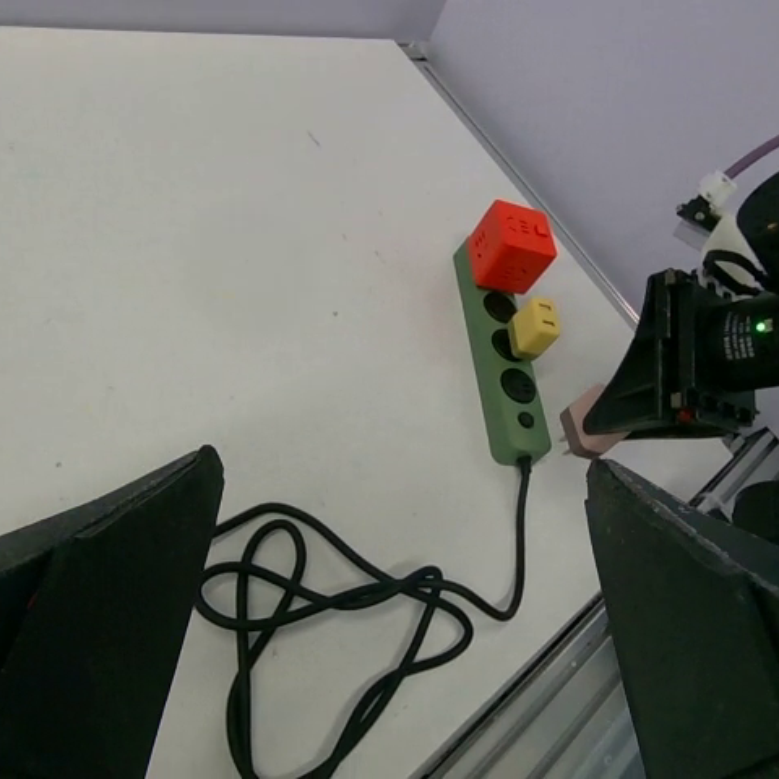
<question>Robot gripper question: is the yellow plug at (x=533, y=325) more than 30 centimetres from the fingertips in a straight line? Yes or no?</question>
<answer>yes</answer>
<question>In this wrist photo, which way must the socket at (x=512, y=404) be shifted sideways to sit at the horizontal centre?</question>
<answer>left</answer>
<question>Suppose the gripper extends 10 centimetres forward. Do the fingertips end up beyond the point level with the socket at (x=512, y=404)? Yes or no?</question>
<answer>no</answer>
